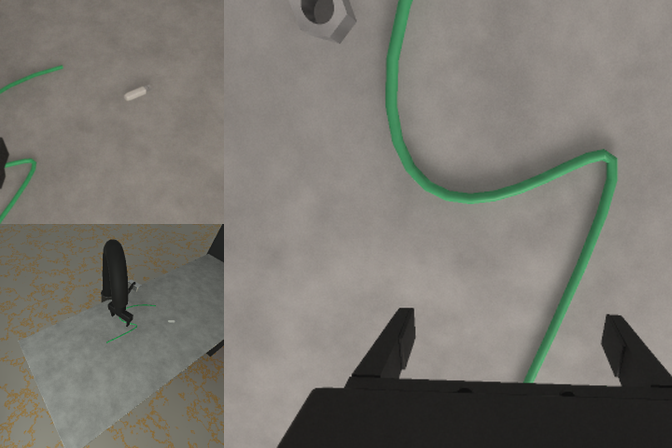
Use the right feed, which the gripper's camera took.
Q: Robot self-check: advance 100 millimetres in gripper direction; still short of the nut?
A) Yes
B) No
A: B)
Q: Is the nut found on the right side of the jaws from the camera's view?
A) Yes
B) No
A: B)
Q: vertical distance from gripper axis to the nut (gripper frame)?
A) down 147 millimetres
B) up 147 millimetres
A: B)
